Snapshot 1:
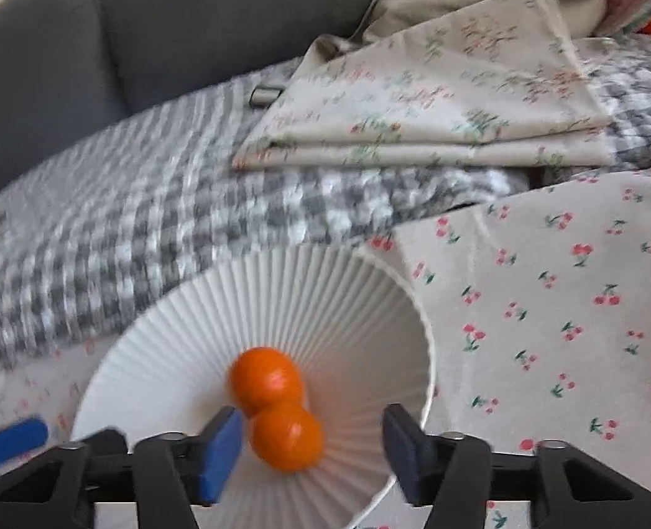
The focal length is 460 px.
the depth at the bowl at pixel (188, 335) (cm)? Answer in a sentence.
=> It's roughly 30.2 centimetres from the lens.
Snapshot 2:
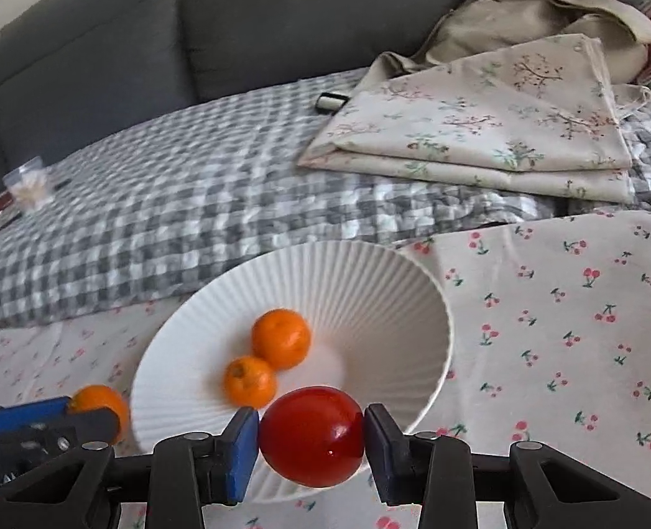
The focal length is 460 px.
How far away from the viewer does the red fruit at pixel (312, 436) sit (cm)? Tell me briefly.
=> Close to 12.2 centimetres.
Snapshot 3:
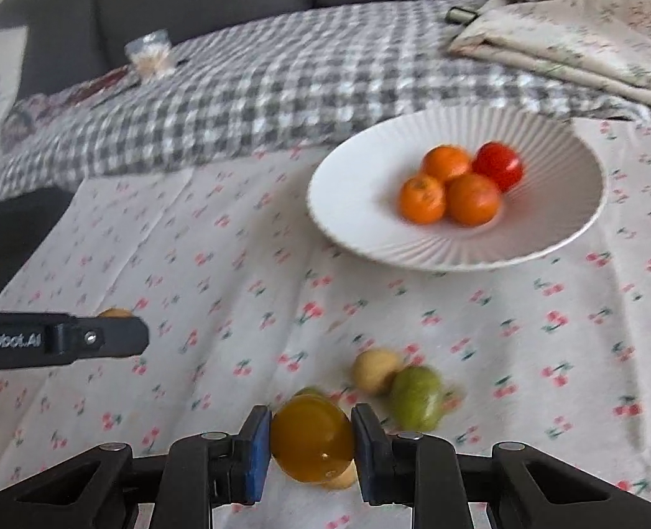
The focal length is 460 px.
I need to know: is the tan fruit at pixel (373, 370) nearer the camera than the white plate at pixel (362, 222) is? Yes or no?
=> yes
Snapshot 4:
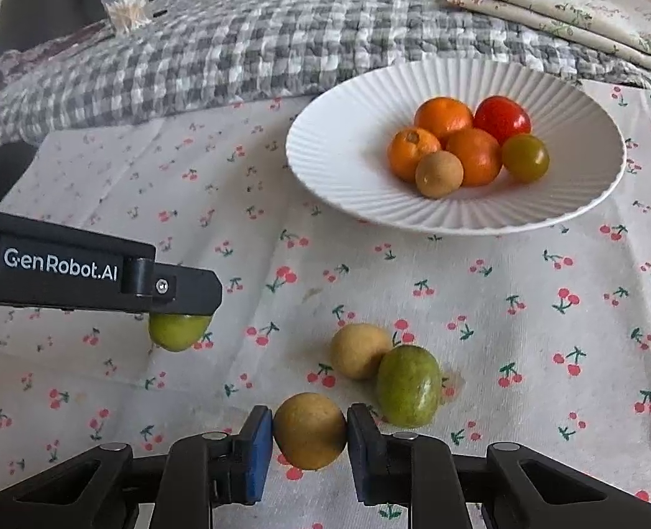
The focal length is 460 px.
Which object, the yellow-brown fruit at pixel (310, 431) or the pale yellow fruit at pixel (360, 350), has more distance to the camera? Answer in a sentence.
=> The pale yellow fruit is the farther one.
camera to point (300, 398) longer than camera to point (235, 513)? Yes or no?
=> no
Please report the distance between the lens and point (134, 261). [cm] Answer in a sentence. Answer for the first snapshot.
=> Its depth is about 37.2 centimetres.
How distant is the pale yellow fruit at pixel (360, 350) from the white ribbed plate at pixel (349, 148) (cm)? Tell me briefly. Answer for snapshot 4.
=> Roughly 16.0 centimetres in a straight line.
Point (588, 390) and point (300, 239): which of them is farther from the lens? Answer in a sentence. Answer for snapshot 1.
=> The more distant is point (300, 239).
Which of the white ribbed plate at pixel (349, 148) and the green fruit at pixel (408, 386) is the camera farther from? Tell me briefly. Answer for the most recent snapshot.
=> Looks like the white ribbed plate.
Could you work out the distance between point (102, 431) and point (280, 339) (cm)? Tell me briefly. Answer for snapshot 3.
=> 13.7 centimetres or so.
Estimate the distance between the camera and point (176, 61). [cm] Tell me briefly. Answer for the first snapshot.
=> 74.2 centimetres or so.
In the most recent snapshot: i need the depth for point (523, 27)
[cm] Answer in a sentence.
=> That's 37.3 centimetres.
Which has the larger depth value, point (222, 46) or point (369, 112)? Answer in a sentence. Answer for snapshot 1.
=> My answer is point (222, 46).
